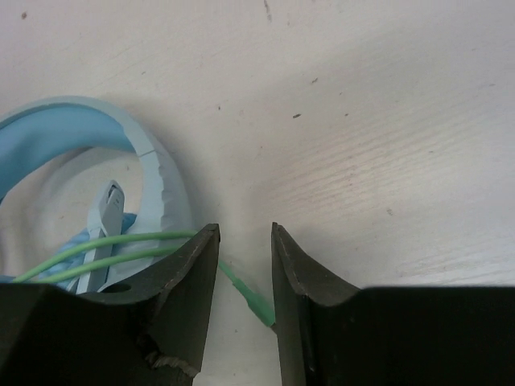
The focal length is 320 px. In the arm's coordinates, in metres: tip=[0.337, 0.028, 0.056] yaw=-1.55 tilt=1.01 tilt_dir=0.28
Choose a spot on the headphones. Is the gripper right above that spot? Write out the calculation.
Headphones: pixel (49, 128)
Where the gripper would land: (273, 230)
Gap right in the picture ≈ -0.138 m
Gap up in the picture ≈ 0.065 m
Picture right, in the arm's axes = (cos(yaw), sin(yaw)) = (cos(-1.55), sin(-1.55)) = (0.021, -1.000)
Picture up, in the arm's axes = (-sin(yaw), cos(yaw)) = (1.000, 0.021)
Move = gap right * picture right + gap up * picture up = -0.138 * (0.021, -1.000) + 0.065 * (1.000, 0.021) = (0.062, 0.139) m
Goal = tip + move = (0.337, 0.028) + (0.062, 0.139) = (0.399, 0.167) m
Distance to move = sqrt(0.062^2 + 0.139^2) = 0.152 m
Lined up (within 0.02 m)? 0.152 >= 0.02, so no
